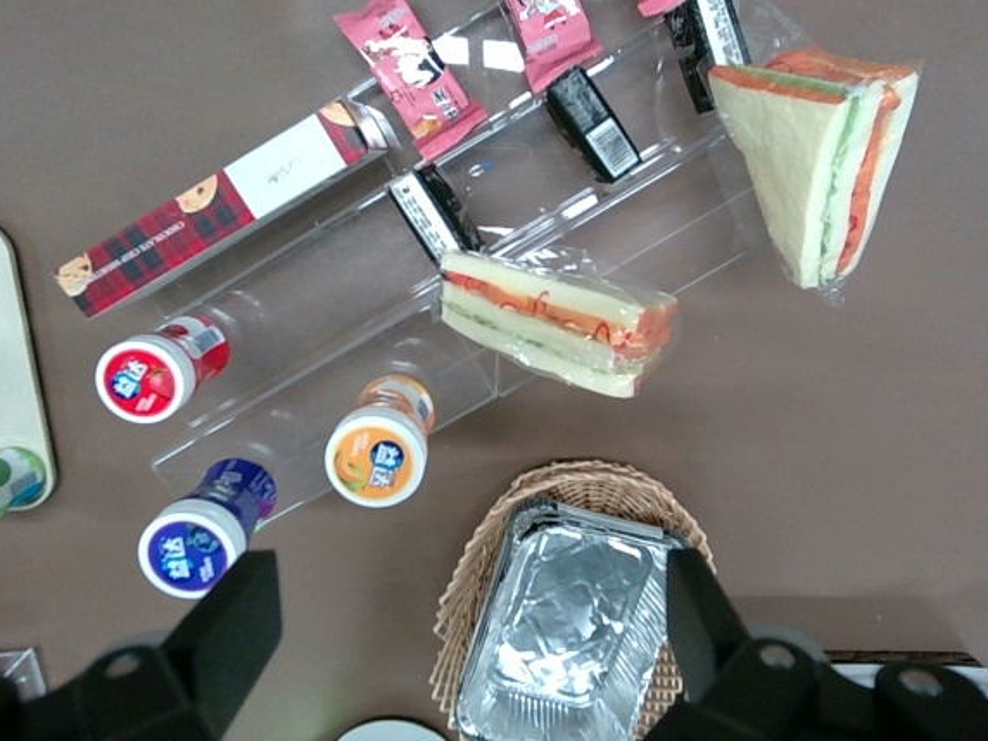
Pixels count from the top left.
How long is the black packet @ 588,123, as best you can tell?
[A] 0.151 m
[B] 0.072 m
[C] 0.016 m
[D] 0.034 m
B

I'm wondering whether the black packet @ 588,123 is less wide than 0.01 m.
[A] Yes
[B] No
B

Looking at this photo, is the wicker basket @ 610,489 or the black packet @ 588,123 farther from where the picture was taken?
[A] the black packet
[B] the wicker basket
B

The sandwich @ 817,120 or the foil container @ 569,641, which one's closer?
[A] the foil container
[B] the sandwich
B

